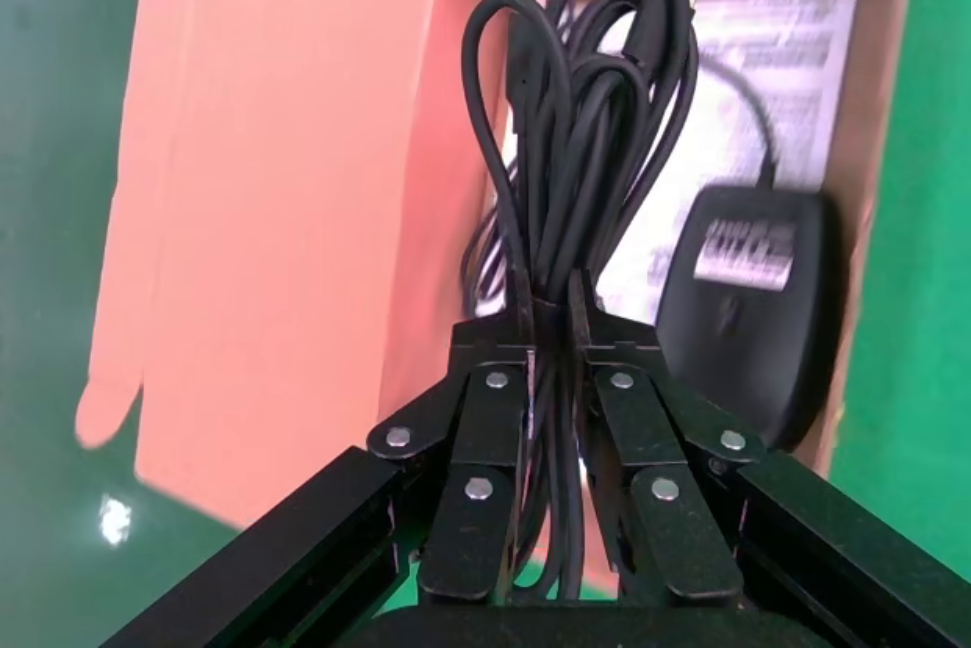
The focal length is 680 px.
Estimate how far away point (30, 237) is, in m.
0.531
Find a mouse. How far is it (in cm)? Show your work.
Location: (751, 295)
Endpoints: (663, 292), (839, 329)
Size in the image = √((839 - 663)² + (329 - 292)²) = 180 px
True size ≈ 5.8 cm
Distance from the camera = focal length × true size / size in the image = 680 × 5.8 / 180 = 21.9 cm
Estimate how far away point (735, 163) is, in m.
0.249
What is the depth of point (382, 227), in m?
0.298
